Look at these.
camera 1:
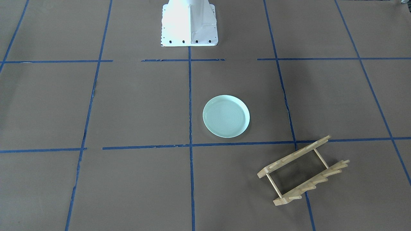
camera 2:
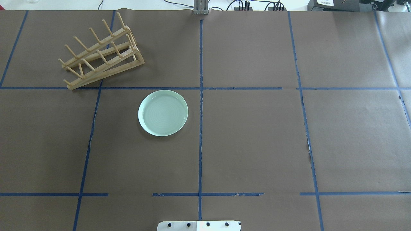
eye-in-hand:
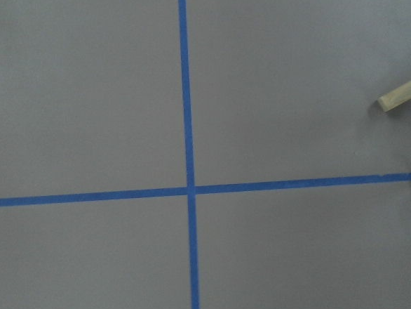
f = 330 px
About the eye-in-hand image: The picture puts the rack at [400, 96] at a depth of 15.4 inches.
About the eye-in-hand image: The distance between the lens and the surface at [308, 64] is 16.8 inches.
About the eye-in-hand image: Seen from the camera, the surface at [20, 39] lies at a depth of 17.0 inches.
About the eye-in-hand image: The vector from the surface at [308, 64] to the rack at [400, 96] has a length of 4.5 inches.
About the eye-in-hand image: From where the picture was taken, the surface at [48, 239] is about 15.9 inches away.
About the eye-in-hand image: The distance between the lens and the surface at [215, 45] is 16.9 inches.
